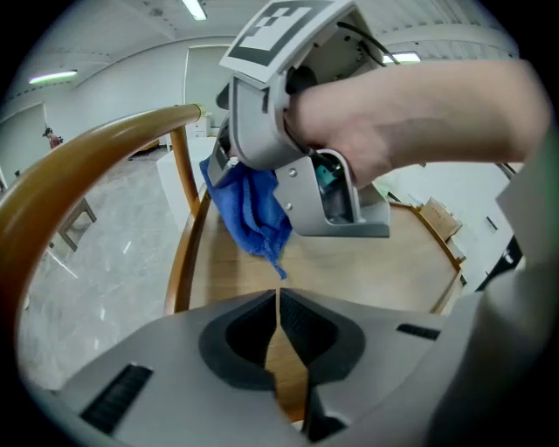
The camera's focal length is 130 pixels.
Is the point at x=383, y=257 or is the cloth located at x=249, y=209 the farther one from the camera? the point at x=383, y=257
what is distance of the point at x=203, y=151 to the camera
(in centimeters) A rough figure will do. 73cm
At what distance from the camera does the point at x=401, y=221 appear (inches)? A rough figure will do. 11in
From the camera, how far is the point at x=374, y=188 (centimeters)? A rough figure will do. 11cm
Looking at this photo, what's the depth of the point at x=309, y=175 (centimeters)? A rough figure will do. 9cm
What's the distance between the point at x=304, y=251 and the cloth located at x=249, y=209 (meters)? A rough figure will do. 0.09m
